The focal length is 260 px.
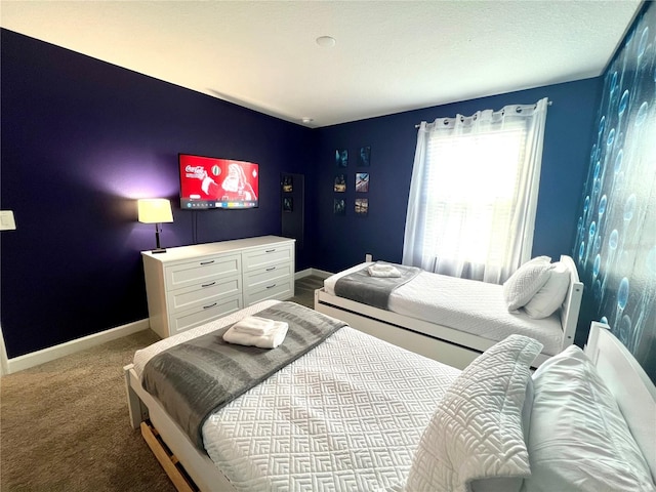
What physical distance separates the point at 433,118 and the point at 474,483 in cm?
348

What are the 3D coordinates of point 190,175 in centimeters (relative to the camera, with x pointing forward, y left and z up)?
(284, 150, 76)

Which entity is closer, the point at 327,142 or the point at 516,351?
the point at 516,351

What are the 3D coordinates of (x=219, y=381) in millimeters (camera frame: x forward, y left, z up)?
(1129, 467, -586)

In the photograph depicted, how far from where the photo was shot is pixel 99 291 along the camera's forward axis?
7.83 ft

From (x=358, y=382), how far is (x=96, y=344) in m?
2.55

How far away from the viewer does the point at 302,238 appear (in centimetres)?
445

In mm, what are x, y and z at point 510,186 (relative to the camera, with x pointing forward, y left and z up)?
(2752, -1926, 631)

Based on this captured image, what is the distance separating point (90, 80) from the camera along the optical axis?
218 cm

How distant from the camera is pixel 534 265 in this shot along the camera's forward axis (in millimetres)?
1905

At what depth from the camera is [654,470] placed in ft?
1.95

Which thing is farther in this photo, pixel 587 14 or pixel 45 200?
pixel 45 200

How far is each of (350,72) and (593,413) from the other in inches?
103

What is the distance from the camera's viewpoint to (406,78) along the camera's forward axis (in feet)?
7.97

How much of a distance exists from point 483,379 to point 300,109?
344 cm

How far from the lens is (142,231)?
2613mm

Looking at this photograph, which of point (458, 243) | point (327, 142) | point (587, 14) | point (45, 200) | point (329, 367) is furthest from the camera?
point (327, 142)

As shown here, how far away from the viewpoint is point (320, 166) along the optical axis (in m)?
4.37

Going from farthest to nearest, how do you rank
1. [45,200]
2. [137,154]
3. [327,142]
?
[327,142]
[137,154]
[45,200]

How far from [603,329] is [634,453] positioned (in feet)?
2.37

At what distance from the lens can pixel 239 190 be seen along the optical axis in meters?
3.31

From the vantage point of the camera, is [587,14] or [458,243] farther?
[458,243]

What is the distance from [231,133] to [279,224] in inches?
55.7
